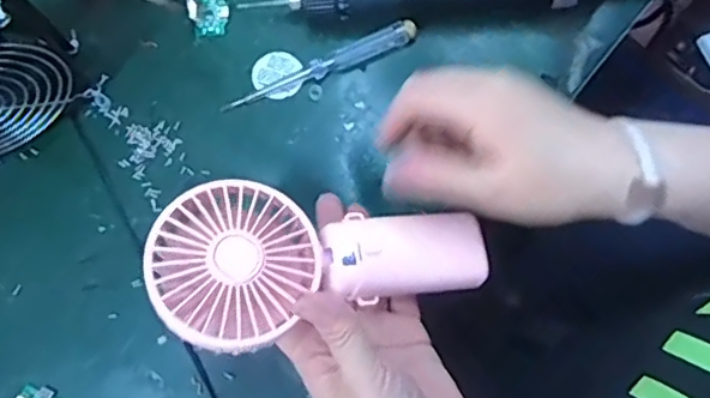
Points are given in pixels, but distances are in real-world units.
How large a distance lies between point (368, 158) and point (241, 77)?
106 mm

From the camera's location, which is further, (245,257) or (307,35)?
(307,35)

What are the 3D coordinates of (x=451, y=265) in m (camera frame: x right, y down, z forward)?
(0.054, 0.037, 0.382)

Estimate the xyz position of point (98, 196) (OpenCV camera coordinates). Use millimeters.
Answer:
(-170, -2, 454)

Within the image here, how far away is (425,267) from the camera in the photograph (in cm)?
37.9

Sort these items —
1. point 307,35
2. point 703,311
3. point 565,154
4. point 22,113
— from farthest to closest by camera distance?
point 307,35, point 22,113, point 565,154, point 703,311

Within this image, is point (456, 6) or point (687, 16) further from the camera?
point (687, 16)

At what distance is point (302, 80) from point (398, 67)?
0.066 meters

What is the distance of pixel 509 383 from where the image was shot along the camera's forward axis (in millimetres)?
435

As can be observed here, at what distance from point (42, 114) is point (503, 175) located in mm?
294

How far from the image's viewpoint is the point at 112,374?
1.407 feet

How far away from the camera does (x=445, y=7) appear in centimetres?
46.4

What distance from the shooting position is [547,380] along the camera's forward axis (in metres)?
0.394

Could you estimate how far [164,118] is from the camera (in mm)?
463

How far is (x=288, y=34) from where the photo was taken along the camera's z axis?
476 mm

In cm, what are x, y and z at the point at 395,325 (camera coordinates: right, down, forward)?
(2.3, 7.1, 38.5)

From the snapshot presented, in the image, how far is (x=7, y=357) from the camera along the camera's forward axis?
433mm

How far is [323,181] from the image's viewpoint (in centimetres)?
44.9

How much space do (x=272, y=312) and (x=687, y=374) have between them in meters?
0.191

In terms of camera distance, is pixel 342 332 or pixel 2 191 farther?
pixel 2 191

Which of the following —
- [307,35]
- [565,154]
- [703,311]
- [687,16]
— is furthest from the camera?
[687,16]

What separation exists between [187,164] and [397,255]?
0.165 m

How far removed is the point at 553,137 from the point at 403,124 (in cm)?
7.9
